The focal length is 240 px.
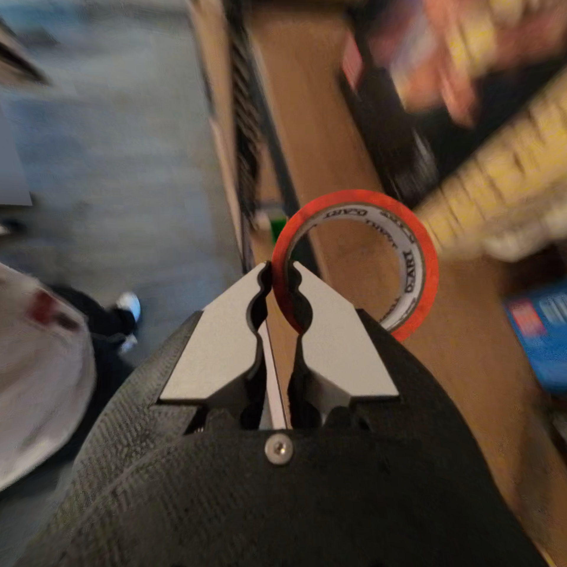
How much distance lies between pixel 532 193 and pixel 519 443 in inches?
7.78

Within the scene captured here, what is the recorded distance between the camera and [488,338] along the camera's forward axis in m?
0.225

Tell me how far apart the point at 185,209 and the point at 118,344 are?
3.361 feet

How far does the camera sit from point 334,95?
0.305m

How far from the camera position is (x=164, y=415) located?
60 mm

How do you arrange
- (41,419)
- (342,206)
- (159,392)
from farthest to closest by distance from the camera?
(41,419) → (342,206) → (159,392)

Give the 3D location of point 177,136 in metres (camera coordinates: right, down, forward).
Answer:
(-0.773, -1.078, 1.742)

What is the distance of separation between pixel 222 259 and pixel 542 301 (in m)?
1.422

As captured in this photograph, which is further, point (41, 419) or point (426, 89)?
point (41, 419)

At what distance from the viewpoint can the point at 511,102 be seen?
0.137 metres

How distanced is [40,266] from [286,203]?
5.558ft

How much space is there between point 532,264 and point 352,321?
0.305m

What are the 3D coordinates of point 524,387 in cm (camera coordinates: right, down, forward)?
(21.7, 9.3, 21.3)

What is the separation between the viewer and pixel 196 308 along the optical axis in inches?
53.55

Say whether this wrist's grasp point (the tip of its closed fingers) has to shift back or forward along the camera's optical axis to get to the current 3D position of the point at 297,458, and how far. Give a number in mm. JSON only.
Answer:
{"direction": "back", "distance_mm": 104}

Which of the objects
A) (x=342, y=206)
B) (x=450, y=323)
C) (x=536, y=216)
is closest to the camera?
(x=342, y=206)

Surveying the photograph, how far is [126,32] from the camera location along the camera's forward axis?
6.619ft

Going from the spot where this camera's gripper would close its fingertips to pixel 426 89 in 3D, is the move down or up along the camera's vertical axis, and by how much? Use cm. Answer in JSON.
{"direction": "up", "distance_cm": 13.9}

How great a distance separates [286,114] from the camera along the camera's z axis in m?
0.283

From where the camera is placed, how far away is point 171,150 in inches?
66.69

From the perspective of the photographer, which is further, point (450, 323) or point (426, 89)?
point (450, 323)

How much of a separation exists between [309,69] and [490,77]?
0.818ft

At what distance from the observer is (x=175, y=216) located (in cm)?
153.3

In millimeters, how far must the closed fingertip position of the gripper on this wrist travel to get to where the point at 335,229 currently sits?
111

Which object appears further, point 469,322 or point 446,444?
point 469,322

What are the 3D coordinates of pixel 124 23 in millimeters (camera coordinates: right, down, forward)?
(-1368, -2243, 2050)

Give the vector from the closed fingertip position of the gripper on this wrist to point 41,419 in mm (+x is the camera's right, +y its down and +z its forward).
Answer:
(-353, 212, 195)
